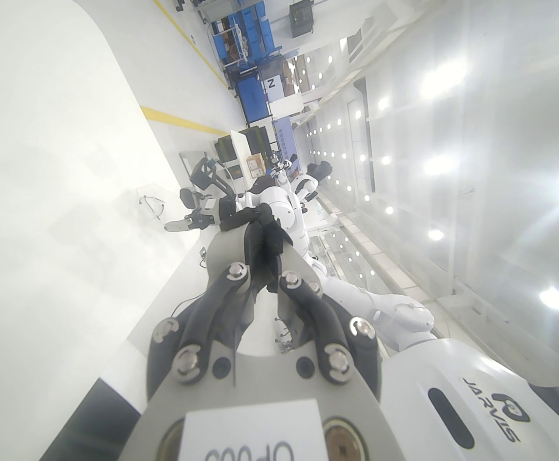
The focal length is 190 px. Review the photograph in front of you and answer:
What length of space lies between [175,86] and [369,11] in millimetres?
5691

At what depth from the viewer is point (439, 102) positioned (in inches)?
160.35

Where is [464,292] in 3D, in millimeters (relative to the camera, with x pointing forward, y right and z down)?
(4524, 4543, 1469)

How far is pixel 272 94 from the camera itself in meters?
6.353

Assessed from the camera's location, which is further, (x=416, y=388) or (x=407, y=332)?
(x=407, y=332)

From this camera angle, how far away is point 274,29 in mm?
5103

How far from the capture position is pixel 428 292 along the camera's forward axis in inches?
212.61

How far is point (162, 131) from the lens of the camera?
188.1 cm

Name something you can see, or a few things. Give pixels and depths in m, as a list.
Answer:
- tray [150,202]: 0.481 m

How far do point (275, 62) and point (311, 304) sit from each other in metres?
7.370

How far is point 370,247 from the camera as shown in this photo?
21.410ft

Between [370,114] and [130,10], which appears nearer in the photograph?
[130,10]

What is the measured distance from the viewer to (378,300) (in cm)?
52.1

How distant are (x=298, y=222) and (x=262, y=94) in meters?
7.039

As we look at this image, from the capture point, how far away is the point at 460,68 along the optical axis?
363.1cm

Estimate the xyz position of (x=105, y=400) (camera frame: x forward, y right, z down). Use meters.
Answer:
(0.548, -0.460, 0.482)

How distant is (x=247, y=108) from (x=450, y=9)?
4820mm

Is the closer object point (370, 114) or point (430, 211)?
point (430, 211)
